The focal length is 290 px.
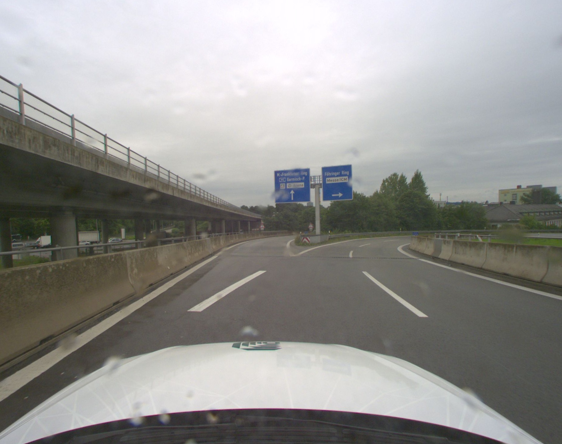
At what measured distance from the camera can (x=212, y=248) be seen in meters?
19.8

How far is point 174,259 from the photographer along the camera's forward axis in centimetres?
1056

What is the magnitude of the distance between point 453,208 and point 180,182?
203ft

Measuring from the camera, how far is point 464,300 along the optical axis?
6.60 meters

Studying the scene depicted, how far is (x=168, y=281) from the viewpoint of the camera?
29.1 feet

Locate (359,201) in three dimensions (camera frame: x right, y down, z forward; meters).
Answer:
(13.35, -3.46, 52.67)

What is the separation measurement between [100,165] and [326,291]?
392 inches

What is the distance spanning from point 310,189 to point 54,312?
3569 cm

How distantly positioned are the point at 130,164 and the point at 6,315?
507 inches

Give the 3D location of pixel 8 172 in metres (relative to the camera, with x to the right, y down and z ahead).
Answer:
(-10.19, -1.84, 10.00)

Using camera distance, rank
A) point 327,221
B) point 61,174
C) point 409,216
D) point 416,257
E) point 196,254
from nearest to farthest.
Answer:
point 61,174 → point 196,254 → point 416,257 → point 327,221 → point 409,216

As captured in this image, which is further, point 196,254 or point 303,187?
point 303,187

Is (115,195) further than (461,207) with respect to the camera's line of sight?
No

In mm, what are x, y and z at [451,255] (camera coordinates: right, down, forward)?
(8019, 1624, 14823)

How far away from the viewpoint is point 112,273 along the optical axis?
19.1 ft

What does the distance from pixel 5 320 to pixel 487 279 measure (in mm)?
11526

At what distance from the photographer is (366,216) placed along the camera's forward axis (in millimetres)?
51743

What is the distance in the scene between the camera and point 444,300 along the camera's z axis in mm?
6608

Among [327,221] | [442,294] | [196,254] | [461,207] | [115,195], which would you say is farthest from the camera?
[461,207]

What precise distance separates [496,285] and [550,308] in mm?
2681

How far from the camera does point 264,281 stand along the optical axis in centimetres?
891

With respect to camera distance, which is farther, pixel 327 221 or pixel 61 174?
pixel 327 221

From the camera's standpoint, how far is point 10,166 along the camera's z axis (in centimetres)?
933
